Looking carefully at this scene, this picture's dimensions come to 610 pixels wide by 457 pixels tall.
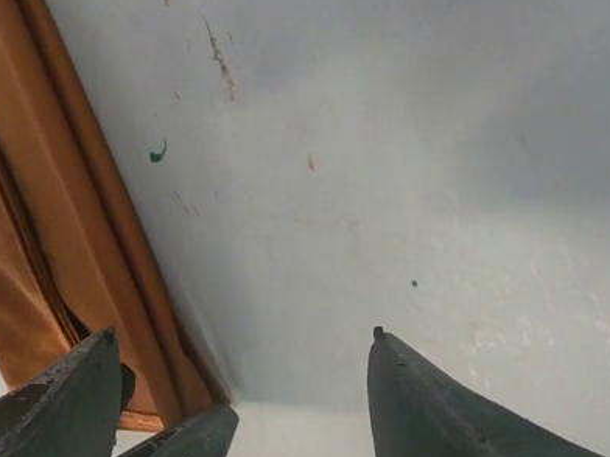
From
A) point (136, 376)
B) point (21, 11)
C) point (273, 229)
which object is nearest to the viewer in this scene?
point (273, 229)

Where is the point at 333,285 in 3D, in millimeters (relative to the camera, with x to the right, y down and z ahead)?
(8, 17, 203)

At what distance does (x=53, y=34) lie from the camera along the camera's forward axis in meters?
0.231

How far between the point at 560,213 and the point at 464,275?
1.20 inches

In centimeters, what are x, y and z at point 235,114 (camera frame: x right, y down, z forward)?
(-2.1, -3.4, 20.0)

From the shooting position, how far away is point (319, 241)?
0.656 feet

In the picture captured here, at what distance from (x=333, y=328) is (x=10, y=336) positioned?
0.203 metres

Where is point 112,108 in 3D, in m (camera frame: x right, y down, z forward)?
(-0.067, -0.042, 0.231)

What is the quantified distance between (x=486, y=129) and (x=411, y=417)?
0.075m

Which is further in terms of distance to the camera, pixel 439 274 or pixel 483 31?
pixel 439 274

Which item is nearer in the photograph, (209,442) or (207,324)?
(209,442)

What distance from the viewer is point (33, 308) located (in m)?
0.304

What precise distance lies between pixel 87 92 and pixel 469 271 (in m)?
0.146

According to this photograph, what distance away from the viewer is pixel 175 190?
229 mm

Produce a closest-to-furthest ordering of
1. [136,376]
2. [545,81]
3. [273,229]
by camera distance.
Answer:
[545,81], [273,229], [136,376]

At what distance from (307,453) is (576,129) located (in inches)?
5.94

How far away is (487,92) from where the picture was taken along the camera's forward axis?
15.5 cm

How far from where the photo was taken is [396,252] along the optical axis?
0.186 meters

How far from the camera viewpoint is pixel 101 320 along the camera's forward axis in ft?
0.891

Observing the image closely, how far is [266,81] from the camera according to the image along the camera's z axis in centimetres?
18.9

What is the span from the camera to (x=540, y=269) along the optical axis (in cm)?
16.3

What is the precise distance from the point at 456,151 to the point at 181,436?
0.129 m
